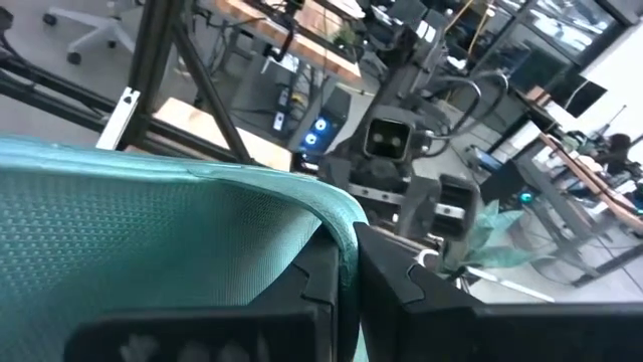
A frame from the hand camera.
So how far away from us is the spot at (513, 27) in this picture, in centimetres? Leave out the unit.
433.9

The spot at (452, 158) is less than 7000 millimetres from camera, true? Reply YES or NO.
YES

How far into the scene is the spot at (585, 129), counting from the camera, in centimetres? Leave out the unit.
351.7

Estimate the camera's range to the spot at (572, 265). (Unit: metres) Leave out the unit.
3.112

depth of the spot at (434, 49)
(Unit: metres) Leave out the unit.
0.487

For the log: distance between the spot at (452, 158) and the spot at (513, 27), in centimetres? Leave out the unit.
211.2

